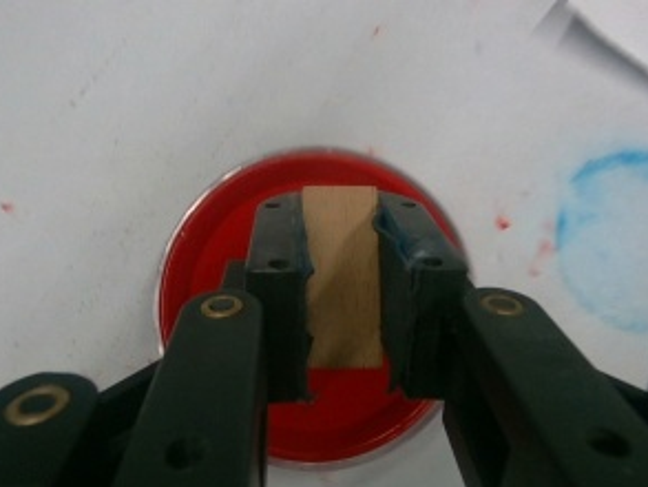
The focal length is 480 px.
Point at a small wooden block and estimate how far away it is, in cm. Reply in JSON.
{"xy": [339, 206], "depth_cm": 10.0}
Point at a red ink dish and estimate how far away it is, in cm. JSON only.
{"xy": [359, 417], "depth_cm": 11.4}
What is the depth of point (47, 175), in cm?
14.3
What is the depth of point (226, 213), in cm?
12.4
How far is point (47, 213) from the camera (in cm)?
14.2
